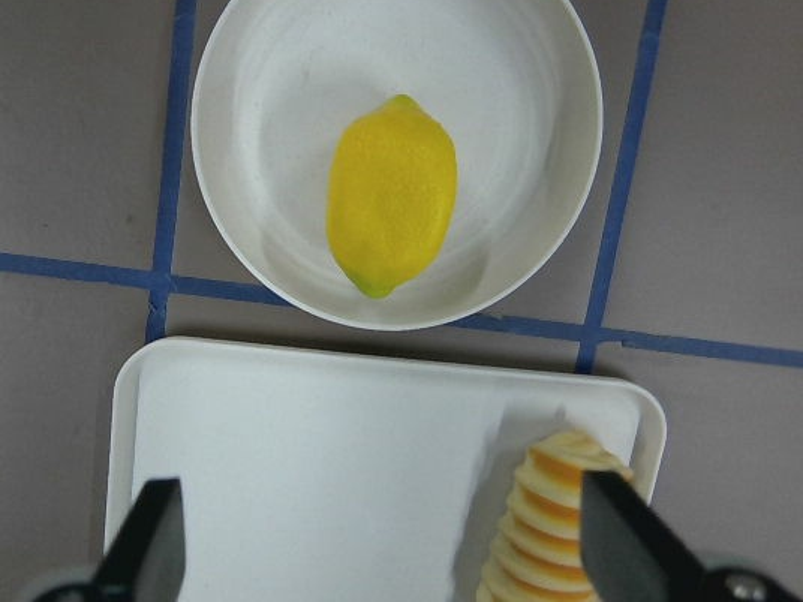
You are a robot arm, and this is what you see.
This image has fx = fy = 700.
Would the lemon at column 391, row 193 need to move right to be level horizontally with the gripper, the gripper staying put? True or false?
Answer:
False.
With a forward move of 20 in, do the fingertips end up beyond where they'd be level with the bowl at column 385, row 3? True or false?
Answer:
True.
If the goal is clearance from the bowl at column 385, row 3, is the correct sideways move for the gripper right or left?
Answer:
Left.
